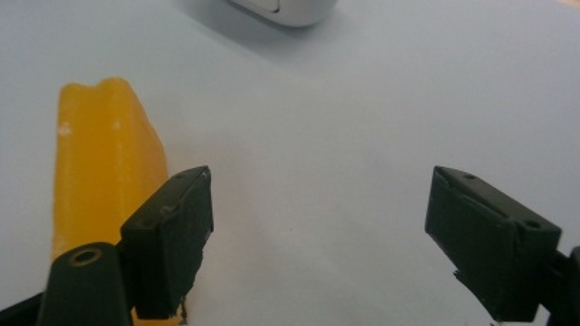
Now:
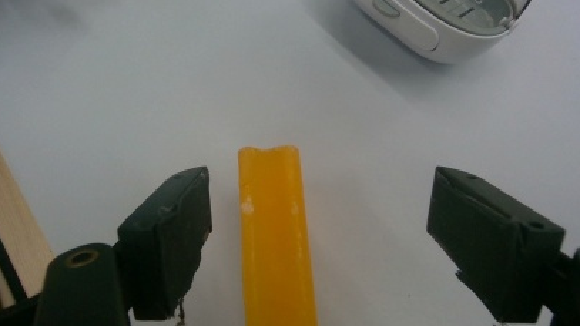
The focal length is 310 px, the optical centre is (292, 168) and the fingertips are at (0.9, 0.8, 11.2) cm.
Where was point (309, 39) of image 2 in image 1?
[177, 26]
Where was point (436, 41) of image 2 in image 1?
[277, 0]
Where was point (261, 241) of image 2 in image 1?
[78, 159]
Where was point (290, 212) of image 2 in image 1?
[114, 143]
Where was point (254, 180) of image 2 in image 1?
[75, 109]
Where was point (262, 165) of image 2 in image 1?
[86, 99]
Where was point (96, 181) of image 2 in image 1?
out of view
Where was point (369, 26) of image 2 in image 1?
[232, 9]
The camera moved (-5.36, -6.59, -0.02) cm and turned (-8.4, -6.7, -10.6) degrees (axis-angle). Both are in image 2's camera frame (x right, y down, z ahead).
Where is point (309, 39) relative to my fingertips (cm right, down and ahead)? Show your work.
In image 1: (177, 26)
Lens distortion: small
With the camera's turn undone = (177, 26) rotated by (8.4, 6.7, 10.6) degrees = (242, -44)
Shift in y = -44 − 39 = -83 px
Pixels from centre = -44 − 168 = -212 px
Depth = (focal length × move down − pixels from centre × move ahead) ÷ shift = (310 × (-6.59) − (-212) × (-0.02)) ÷ (-83) = (-2042.9 − 4.24) ÷ (-83) = -2047.14 ÷ (-83) = 24.7 cm
Right of the camera ≈ 1.4 cm
Down from the camera ≈ -10.4 cm
Offset = (right, down, depth) − fingertips = (1.4, -10.4, 24.7) − (0.9, 0.8, 11.2) = (0.5, -11.2, 13.5) cm
Between the fingers? no
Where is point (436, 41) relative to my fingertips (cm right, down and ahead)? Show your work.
In image 1: (277, 0)
Lens distortion: small
With the camera's turn undone = (277, 0) rotated by (8.4, 6.7, 10.6) degrees = (353, -62)
Shift in y = -62 − 41 = -103 px
Pixels from centre = -62 − 168 = -230 px
Depth = (focal length × move down − pixels from centre × move ahead) ÷ shift = (310 × (-6.59) − (-230) × (-0.02)) ÷ (-103) = (-2042.9 − 4.6) ÷ (-103) = -2047.5 ÷ (-103) = 19.9 cm
Right of the camera = (x − centre x) × depth ÷ focal length = (436 − 292) × 19.9 ÷ 310 = 9.2 cm
Down from the camera = (y − centre y) × depth ÷ focal length = (41 − 168) × 19.9 ÷ 310 = -8.2 cm
Offset = (right, down, depth) − fingertips = (9.2, -8.2, 19.9) − (0.9, 0.8, 11.2) = (8.3, -9.0, 8.7) cm
Between the fingers? no
